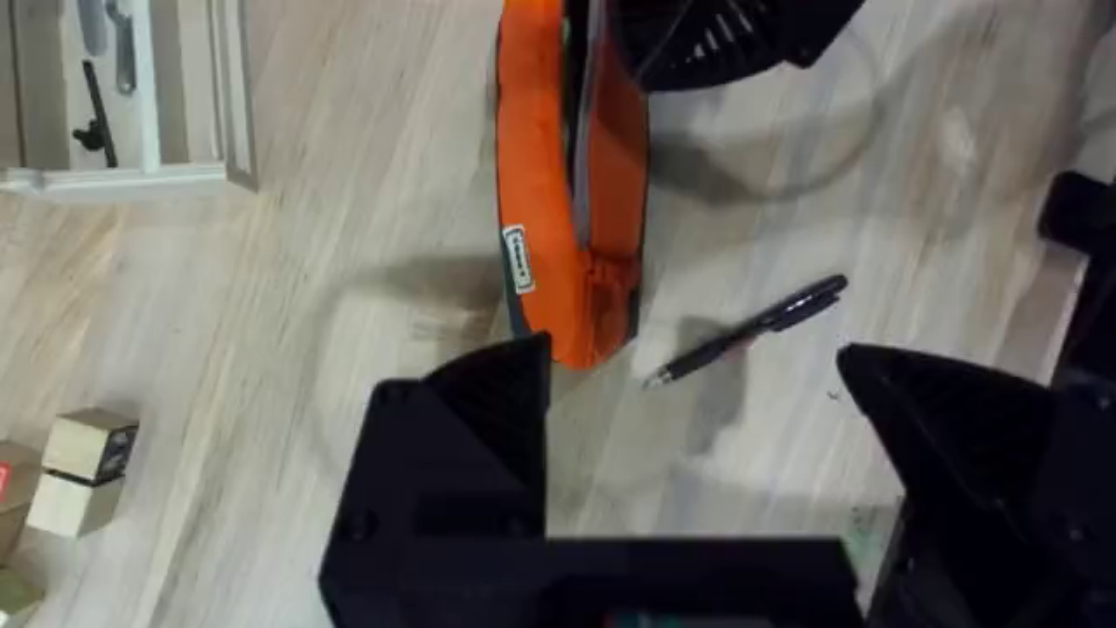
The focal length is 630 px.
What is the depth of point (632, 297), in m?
0.366
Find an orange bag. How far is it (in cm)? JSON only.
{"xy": [571, 110], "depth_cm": 30.8}
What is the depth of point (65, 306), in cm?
38.1
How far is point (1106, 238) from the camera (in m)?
0.401
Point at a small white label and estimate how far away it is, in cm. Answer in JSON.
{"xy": [525, 273], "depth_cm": 33.5}
